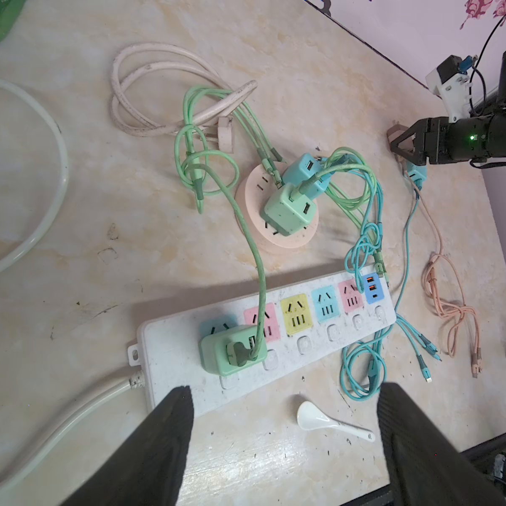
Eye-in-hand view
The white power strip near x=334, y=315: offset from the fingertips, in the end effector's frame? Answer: Right: 6 cm; down: 13 cm; forward: 19 cm.
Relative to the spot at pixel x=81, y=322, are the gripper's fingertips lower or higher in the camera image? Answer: Lower.
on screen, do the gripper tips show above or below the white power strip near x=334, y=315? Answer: Below.
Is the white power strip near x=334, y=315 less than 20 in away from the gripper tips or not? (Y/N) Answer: Y.
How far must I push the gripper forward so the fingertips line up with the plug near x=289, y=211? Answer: 20 cm.
